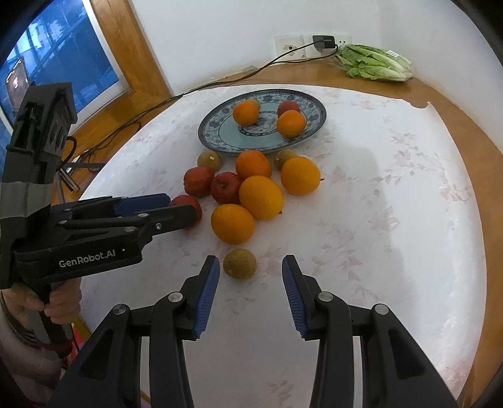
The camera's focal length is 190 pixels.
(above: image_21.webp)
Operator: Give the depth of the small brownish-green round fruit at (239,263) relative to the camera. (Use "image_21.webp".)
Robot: About 5.3 in
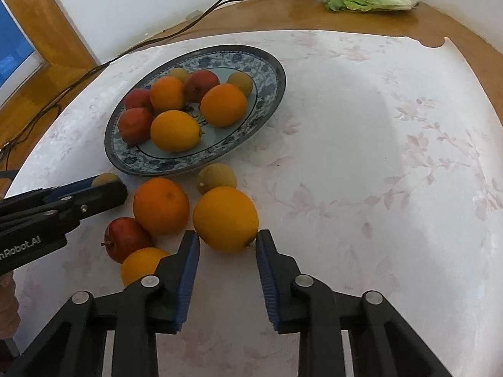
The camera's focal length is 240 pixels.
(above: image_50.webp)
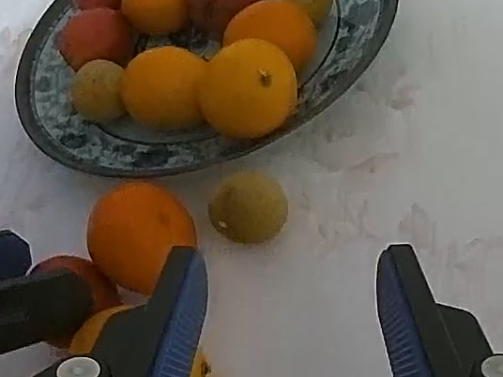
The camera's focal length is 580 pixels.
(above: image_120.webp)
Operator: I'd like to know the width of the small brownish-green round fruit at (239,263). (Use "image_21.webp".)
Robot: About 1.0 in
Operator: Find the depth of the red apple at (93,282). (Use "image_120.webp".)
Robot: About 6.4 in
